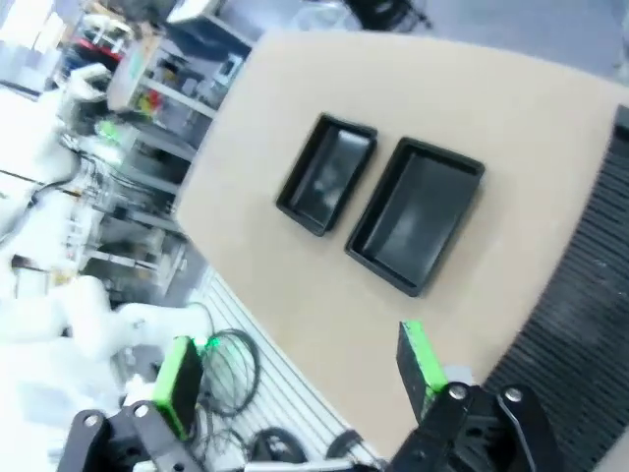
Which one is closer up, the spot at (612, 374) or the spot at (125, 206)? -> The spot at (612, 374).
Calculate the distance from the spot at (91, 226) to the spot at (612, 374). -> 2.74 metres.
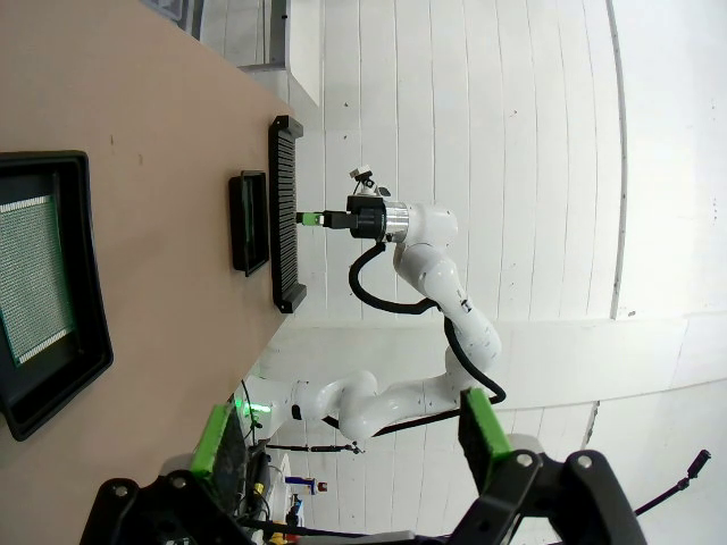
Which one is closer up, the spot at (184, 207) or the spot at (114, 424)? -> The spot at (114, 424).
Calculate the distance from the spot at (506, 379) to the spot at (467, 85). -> 1.61 metres.
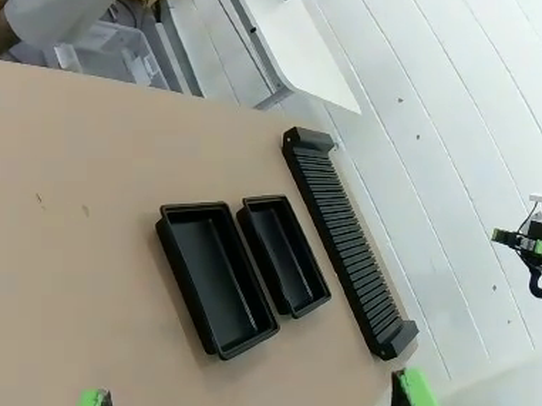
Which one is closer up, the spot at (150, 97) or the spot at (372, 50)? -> The spot at (150, 97).
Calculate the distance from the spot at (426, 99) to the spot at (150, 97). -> 1.53 metres.
